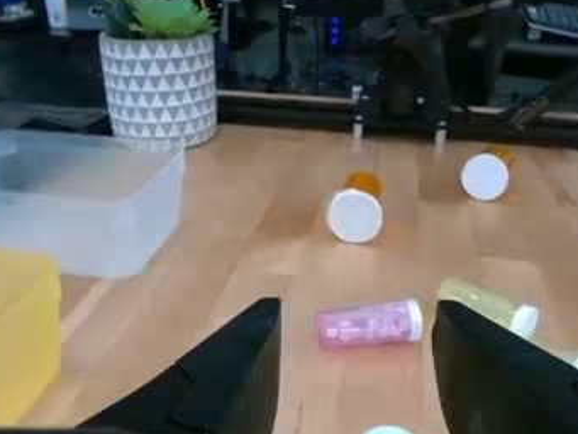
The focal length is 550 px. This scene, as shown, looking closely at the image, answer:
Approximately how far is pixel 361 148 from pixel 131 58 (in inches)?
11.25

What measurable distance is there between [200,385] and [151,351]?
0.285 metres

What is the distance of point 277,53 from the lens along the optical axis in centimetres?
324.9

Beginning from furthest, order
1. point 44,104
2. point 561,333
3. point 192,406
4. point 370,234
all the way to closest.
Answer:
point 44,104, point 370,234, point 561,333, point 192,406

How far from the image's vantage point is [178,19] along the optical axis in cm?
62.3

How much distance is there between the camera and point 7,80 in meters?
3.222

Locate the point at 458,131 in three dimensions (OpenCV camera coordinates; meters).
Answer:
(0.223, -0.112, 0.716)

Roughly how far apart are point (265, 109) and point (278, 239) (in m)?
0.345

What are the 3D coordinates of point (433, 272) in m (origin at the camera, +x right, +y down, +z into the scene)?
(0.112, 0.043, 0.423)

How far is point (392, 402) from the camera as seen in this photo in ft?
0.989

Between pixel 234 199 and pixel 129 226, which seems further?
pixel 234 199

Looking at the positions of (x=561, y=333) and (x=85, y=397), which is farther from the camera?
(x=561, y=333)

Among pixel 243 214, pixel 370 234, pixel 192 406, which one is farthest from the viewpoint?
pixel 243 214

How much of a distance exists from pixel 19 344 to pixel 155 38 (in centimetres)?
43.7

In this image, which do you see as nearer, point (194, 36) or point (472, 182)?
point (472, 182)

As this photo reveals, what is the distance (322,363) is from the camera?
12.98 inches

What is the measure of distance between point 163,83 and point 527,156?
444mm

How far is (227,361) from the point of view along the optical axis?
0.253ft

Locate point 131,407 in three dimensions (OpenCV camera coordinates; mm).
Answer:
(-19, 22, 65)

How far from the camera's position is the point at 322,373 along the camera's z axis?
0.322 m

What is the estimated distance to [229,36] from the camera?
3.269 m

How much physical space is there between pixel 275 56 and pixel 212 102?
2.688 m

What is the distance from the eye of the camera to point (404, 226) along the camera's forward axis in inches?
19.32
